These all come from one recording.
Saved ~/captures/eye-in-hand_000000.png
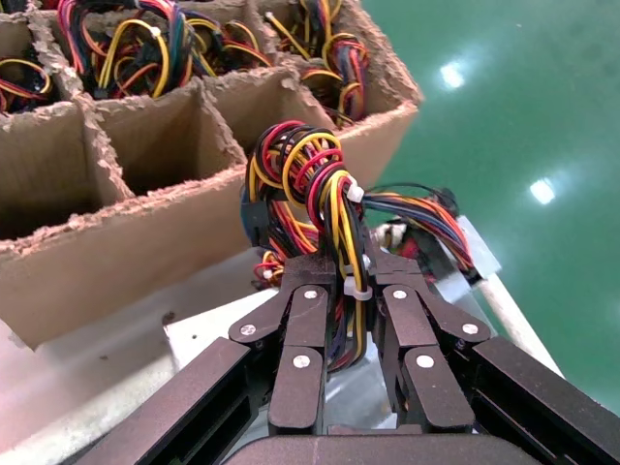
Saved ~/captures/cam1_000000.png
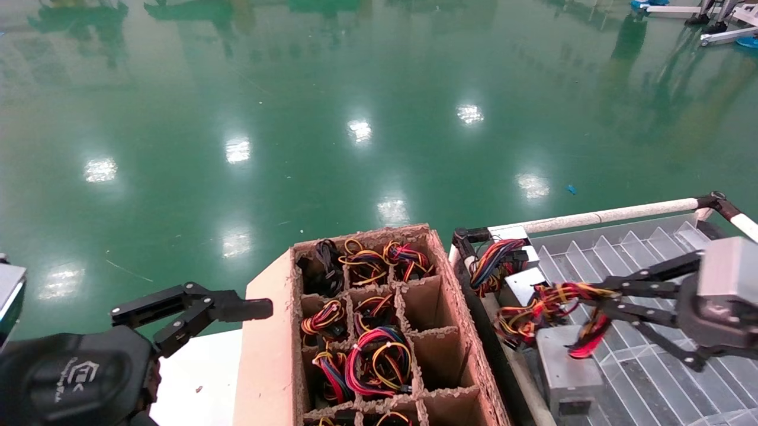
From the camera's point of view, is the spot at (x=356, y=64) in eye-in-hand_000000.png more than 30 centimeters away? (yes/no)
yes
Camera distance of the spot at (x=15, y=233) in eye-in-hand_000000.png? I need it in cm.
Roughly 37.5 centimeters from the viewpoint.
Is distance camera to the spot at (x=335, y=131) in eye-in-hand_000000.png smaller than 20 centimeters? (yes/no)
no
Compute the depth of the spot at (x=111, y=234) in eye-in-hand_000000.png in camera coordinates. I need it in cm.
The camera is 26.8 centimeters from the spot at (x=111, y=234) in eye-in-hand_000000.png.
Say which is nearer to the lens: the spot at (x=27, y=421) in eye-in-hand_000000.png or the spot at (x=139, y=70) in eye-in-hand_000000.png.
The spot at (x=139, y=70) in eye-in-hand_000000.png, I think.
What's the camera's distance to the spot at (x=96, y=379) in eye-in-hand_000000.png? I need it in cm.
43.6 centimeters, roughly.
